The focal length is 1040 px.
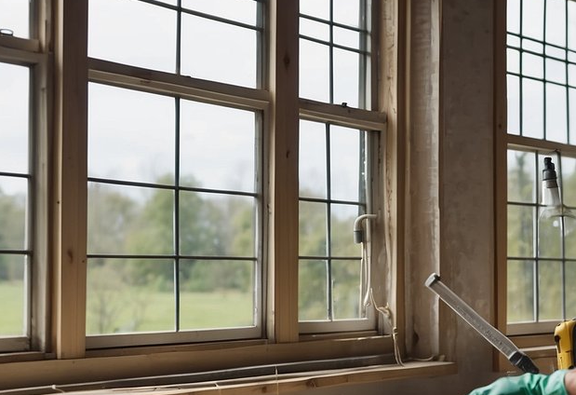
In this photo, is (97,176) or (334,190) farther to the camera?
(334,190)

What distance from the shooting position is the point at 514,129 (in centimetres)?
449

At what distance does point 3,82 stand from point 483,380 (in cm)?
210

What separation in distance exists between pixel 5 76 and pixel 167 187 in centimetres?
61

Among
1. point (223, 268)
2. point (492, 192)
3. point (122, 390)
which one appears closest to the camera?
point (122, 390)

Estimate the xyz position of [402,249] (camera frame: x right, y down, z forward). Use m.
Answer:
(0.43, 0.19, 3.84)

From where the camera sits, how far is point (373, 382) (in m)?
3.52

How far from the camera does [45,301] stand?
2887 mm

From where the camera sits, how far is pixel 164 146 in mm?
3275

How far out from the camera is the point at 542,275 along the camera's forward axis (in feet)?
15.2

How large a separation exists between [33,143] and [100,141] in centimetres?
22

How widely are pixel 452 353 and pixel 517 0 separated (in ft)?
5.51

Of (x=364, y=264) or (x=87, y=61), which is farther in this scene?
(x=364, y=264)

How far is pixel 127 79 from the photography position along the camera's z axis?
3136 millimetres

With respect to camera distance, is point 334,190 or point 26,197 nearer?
point 26,197

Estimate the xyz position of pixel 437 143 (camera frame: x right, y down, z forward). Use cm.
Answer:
(55, -20, 382)

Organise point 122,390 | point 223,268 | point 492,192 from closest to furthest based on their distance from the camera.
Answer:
1. point 122,390
2. point 223,268
3. point 492,192

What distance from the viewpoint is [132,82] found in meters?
3.15

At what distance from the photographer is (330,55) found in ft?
12.5

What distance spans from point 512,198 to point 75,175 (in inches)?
87.5

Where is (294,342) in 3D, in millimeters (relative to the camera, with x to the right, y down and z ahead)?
(22, 491, 3504)

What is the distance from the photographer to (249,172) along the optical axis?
11.5 ft

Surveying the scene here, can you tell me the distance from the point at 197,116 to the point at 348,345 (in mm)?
973
